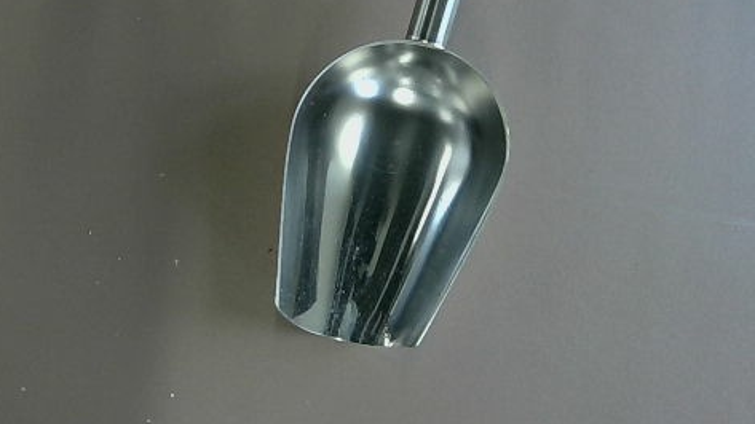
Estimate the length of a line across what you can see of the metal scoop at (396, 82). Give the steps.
Actual size ≈ 7.6 cm
Opposite edges: (325, 68), (495, 102)
Size in pixels = sqrt((495 - 325)^2 + (102 - 68)^2) = 173 px
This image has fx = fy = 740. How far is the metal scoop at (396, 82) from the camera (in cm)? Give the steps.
Depth = focal length * actual size / size in pixels = 740 * 7.6 / 173 = 32.5 cm
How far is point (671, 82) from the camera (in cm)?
37.5
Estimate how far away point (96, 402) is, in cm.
35.2
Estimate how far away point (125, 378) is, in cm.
35.4
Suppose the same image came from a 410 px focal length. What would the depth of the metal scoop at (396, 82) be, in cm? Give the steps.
Depth = focal length * actual size / size in pixels = 410 * 7.6 / 173 = 18.0 cm
